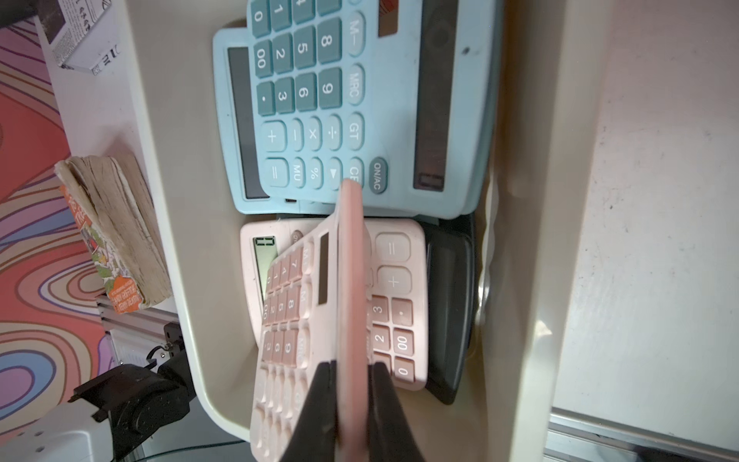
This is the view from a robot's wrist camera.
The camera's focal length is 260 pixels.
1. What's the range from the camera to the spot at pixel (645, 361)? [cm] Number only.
21.0
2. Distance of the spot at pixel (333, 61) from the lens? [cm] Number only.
13.9
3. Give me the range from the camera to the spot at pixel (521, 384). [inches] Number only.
4.1
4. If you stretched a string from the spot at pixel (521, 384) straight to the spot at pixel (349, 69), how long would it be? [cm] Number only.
15.7
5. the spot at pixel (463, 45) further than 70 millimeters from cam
Yes
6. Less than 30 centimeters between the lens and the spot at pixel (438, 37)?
Yes
